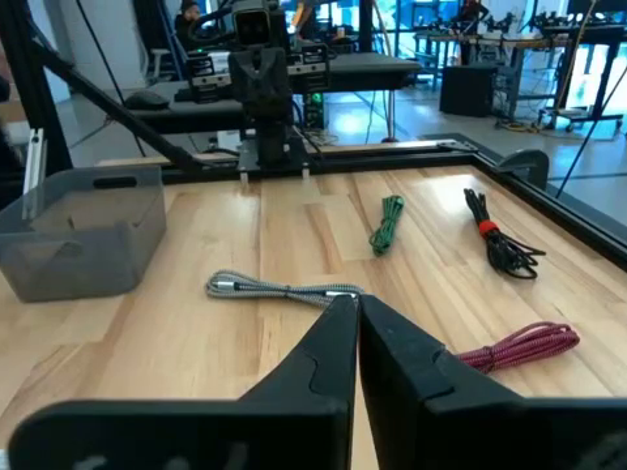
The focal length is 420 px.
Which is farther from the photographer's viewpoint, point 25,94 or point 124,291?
point 25,94

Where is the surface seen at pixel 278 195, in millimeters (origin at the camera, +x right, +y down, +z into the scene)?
(-55, -63, 680)

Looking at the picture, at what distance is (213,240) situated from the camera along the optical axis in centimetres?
54.8

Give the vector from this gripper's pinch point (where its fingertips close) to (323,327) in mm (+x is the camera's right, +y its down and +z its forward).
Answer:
(-10, -1, -25)

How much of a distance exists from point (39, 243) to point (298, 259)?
260 millimetres

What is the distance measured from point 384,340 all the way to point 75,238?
402 millimetres

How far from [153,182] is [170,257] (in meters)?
0.149

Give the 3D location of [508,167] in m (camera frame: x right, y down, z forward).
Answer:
(0.323, -0.111, 0.696)

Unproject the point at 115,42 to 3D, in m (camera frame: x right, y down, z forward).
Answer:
(-2.500, -2.434, 5.373)

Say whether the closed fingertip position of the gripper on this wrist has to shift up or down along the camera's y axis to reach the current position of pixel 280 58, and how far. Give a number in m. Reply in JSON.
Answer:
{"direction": "up", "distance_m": 0.235}

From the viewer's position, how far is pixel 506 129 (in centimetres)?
460.2

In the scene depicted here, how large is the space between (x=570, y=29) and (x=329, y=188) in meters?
4.910

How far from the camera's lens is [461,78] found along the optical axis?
16.950 ft

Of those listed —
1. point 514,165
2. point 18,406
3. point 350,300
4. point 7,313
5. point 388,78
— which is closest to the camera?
point 350,300

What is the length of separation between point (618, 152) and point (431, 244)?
4.262m

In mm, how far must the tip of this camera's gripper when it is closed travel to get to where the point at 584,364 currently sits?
318

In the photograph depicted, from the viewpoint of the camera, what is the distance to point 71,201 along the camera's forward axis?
0.584 meters

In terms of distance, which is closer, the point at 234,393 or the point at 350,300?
the point at 350,300

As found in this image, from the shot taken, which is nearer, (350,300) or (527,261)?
(350,300)

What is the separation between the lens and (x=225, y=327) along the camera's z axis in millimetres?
393

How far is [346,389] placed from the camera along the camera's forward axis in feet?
0.199

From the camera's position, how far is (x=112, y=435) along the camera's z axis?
35mm

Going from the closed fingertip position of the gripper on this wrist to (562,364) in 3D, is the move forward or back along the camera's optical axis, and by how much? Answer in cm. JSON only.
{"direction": "forward", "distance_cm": 22.7}

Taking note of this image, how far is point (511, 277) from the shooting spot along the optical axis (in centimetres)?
44.8

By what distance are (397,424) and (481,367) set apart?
28.5 cm

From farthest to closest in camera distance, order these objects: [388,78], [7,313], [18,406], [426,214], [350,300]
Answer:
[388,78] > [426,214] > [7,313] > [18,406] > [350,300]

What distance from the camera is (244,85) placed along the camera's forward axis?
0.521 metres
